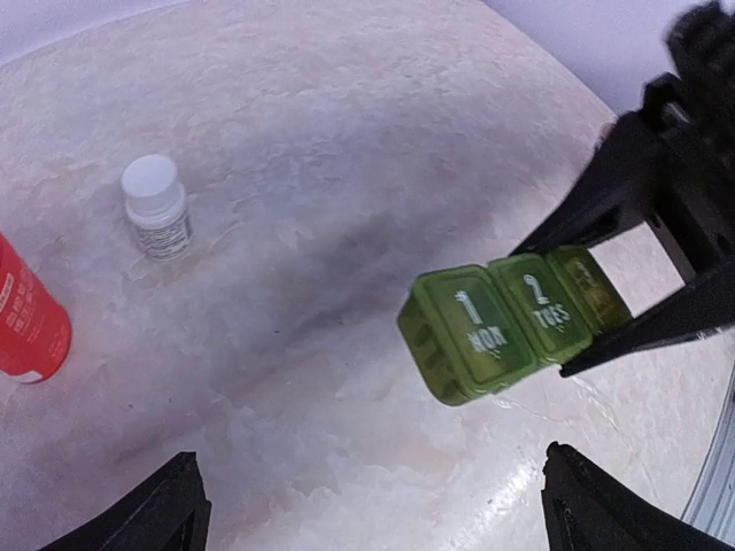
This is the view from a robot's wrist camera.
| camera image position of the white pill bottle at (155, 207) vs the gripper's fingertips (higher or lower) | Higher |
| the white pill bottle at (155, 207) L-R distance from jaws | 105 millimetres to the left |
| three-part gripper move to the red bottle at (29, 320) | 151 millimetres to the left, 10 millimetres up, 50 millimetres forward |
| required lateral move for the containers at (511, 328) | Right |
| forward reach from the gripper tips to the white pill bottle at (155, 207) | 113 millimetres |
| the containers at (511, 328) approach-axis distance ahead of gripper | 34 millimetres |
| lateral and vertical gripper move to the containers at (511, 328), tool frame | 41 millimetres to the right, 22 millimetres up |
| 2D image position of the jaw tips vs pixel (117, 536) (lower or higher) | Higher |
